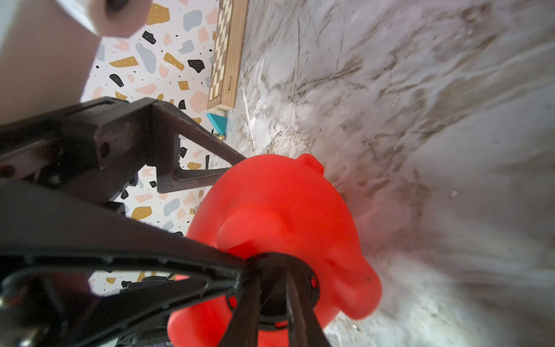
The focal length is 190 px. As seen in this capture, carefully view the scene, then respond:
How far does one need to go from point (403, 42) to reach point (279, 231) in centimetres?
13.1

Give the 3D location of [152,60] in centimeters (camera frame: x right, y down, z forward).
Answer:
(-31.1, -26.9, 50.1)

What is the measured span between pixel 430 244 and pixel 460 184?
0.101 ft

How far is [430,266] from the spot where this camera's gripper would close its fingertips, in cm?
7.9

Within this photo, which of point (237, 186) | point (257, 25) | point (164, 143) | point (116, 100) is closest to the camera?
point (237, 186)

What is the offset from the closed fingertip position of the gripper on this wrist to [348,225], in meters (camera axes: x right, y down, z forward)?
(0.036, -0.026, 0.001)

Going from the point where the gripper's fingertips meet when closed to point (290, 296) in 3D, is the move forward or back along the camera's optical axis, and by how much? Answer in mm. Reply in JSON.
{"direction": "back", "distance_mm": 18}

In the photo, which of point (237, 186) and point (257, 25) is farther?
point (257, 25)

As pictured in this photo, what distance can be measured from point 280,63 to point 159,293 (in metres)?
0.247

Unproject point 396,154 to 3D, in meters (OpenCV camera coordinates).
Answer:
(0.074, -0.010, 0.117)

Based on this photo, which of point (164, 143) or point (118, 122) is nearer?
point (118, 122)

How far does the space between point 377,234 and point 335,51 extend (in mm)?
140

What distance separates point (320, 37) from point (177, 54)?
0.484 metres

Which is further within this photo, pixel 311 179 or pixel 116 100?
pixel 116 100

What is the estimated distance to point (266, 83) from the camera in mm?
275

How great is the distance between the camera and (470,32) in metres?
0.093

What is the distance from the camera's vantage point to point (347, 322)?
0.134 m

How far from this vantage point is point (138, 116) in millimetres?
118

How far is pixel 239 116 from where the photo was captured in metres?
0.360

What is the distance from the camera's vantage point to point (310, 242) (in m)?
0.082

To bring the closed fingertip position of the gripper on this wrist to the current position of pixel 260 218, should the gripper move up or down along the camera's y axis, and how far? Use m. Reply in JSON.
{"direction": "up", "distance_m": 0.034}

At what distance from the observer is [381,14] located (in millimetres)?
134

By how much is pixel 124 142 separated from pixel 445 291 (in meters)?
0.179

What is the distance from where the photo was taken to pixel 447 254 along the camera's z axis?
3.67 inches

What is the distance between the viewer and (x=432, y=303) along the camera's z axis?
96 millimetres

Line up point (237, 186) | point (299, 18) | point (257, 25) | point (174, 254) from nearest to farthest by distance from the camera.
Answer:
point (174, 254)
point (237, 186)
point (299, 18)
point (257, 25)

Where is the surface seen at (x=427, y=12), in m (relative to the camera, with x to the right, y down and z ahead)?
(0.087, -0.084, 0.110)
